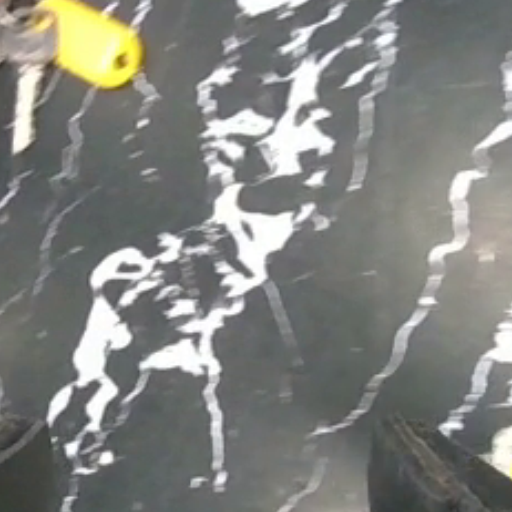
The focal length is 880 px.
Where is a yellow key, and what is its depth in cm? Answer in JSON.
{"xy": [100, 47], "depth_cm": 31.3}
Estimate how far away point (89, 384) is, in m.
0.314
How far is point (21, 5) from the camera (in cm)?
32.9
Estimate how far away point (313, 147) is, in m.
0.293
